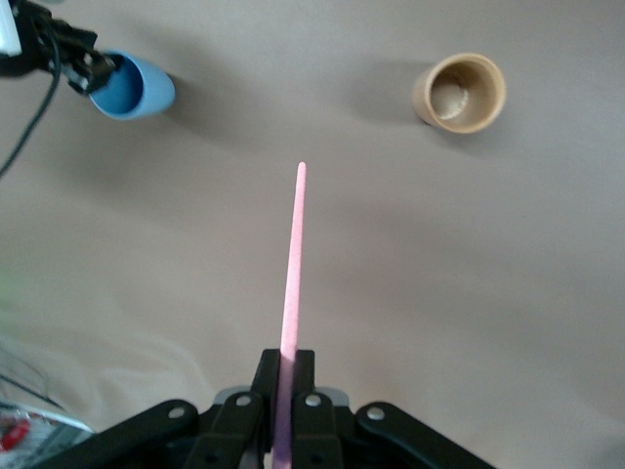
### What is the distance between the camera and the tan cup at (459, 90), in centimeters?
50.0 cm

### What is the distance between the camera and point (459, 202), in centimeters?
56.1 cm

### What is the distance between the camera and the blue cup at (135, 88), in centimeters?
54.2 cm

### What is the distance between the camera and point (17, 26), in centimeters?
34.8 cm

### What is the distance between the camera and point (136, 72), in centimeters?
52.1 cm

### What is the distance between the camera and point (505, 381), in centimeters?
66.0 cm

